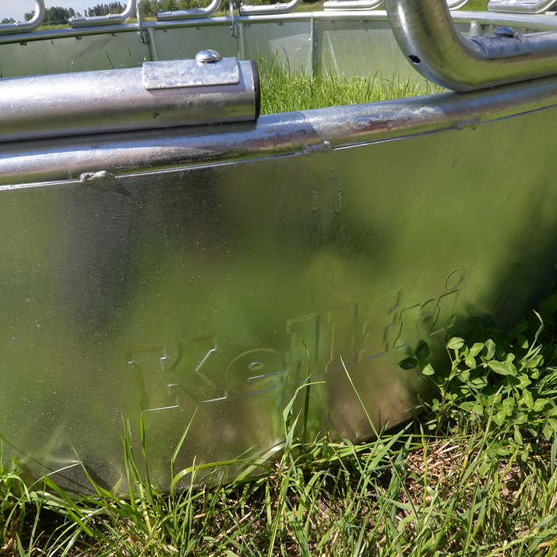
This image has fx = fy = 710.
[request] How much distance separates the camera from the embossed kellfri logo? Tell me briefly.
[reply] Estimated at 96.7 centimeters.
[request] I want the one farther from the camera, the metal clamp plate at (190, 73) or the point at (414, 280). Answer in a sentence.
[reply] The point at (414, 280) lies farther out.
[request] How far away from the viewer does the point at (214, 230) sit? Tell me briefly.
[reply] Looks like 84.3 centimeters.
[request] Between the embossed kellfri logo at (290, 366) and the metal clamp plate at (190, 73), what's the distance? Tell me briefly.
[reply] roughly 40.5 centimeters
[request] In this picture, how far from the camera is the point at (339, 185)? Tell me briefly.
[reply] Estimated at 86.8 centimeters.
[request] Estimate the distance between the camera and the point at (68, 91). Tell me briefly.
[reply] About 77.4 centimeters from the camera.
